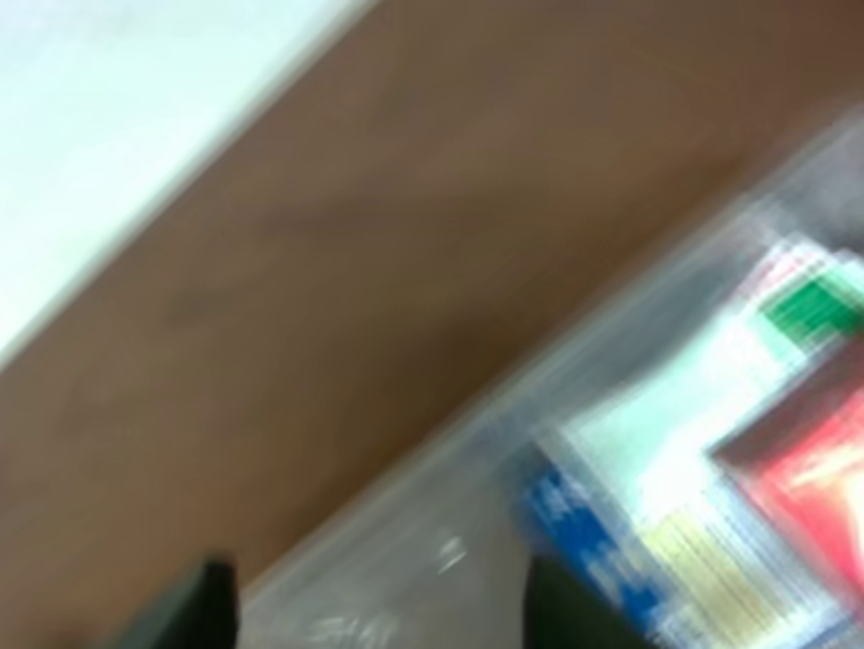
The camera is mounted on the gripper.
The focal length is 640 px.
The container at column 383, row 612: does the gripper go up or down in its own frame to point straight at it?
The gripper should go down.
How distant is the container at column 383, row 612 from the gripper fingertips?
The gap is 9.3 inches.
